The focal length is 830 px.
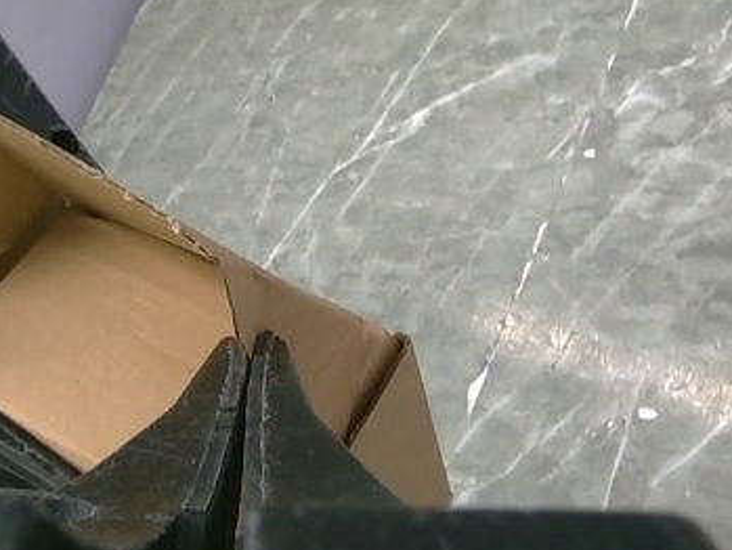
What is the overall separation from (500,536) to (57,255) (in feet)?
0.641

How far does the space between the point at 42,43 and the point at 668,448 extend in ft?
2.174

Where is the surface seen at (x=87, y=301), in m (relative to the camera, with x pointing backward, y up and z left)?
(-0.196, -0.006, 0.068)

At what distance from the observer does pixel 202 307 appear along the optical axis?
0.187 m

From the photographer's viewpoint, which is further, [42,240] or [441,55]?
[441,55]

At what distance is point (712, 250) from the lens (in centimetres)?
39.9

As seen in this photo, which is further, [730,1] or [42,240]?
[730,1]

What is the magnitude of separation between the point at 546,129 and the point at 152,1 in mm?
475

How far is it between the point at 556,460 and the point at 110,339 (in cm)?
27.5

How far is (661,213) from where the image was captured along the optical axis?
0.419 metres

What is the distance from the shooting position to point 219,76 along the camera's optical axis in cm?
67.3

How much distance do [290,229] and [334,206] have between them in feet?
0.124

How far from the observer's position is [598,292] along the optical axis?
423 millimetres

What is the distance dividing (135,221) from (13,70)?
7.9 cm

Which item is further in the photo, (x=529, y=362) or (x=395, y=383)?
(x=529, y=362)

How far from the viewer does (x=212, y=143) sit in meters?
0.645

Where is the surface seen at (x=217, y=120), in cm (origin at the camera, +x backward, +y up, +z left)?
(-65.5, 12.5, 12.1)

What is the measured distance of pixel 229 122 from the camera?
2.114 feet

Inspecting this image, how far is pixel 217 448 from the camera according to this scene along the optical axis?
9.3cm

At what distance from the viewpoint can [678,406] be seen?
38.4 centimetres

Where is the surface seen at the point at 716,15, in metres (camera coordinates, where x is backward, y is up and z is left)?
(-0.439, 0.133, -0.179)

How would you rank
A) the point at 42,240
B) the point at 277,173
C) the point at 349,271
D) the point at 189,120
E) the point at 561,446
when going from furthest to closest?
the point at 189,120, the point at 277,173, the point at 349,271, the point at 561,446, the point at 42,240

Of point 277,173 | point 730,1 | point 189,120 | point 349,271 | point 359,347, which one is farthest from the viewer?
point 189,120
